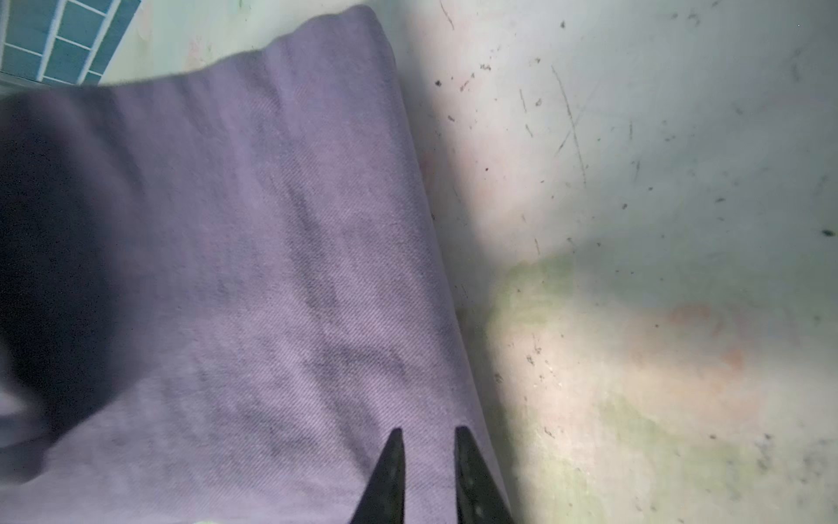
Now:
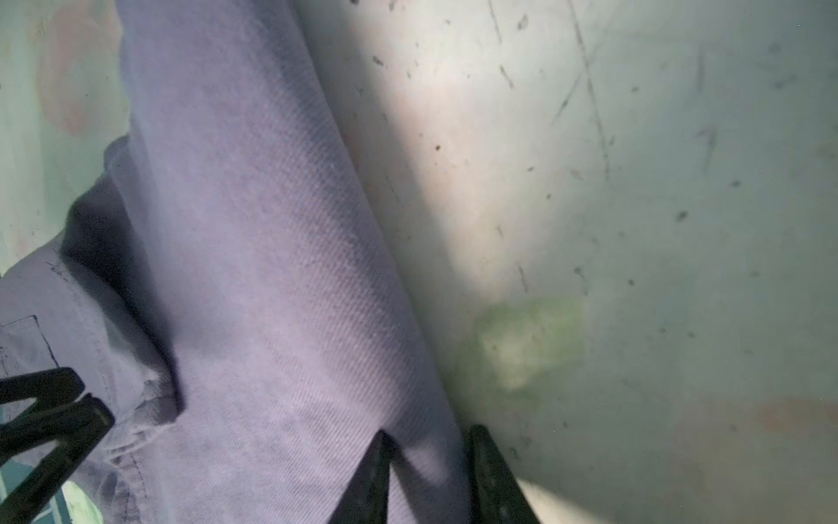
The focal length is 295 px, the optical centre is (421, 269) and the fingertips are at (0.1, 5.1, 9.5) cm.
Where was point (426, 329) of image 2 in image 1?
[474, 282]
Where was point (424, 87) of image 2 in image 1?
[479, 135]
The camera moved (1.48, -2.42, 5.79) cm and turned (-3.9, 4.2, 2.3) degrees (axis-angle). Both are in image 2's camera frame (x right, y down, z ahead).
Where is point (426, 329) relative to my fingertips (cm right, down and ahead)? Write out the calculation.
Match in image 1: (474, 282)
Lens distortion: small
Corrected for the turn = (474, 282) rotated by (3.9, -4.2, -2.3) degrees = (452, 260)
Disparity in y = 260 - 329 = -69 px
Pixels from centre = 260 - 269 = -9 px
Depth = (focal length × move down - pixels from centre × move ahead) / disparity = (295 × (-2.42) - (-9) × 5.79) / (-69) = (-713.9 - (-52.11)) / (-69) = -661.79 / (-69) = 9.6 cm
Right of the camera ≈ 0.1 cm
Down from the camera ≈ 1.8 cm
Offset = (right, down, depth) - fingertips = (0.1, 1.8, 9.6) - (0.1, 5.1, 9.5) = (0.0, -3.3, 0.1) cm
Would the fingertips close on that exact spot? no
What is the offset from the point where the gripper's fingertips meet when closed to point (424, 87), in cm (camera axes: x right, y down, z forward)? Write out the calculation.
Match in image 1: (479, 135)
Lens distortion: small
Corrected for the turn = (479, 135) rotated by (3.9, -4.2, -2.3) degrees = (452, 110)
Disparity in x = 452 - 424 = 28 px
Pixels from centre = 452 - 421 = 31 px
Depth = (focal length × move right - pixels from centre × move ahead) / disparity = (295 × 1.48 - 31 × 5.79) / 28 = (436.6 - 179.49) / 28 = 257.11 / 28 = 9.2 cm
Right of the camera ≈ 0.1 cm
Down from the camera ≈ -5.3 cm
Offset = (right, down, depth) - fingertips = (0.1, -5.3, 9.2) - (0.1, 5.1, 9.5) = (0.0, -10.4, -0.3) cm
Would the fingertips close on that exact spot? no
